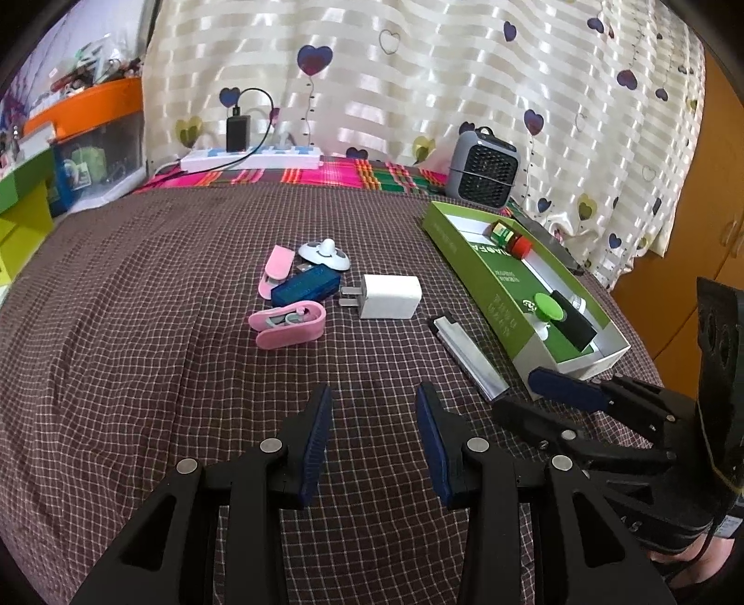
Query: Relative to the camera, what is the 3D location of the charger? Give three values in centimeters along the axes x right, y down, z forward.
Result: (1.3, -1.3, 18.9)
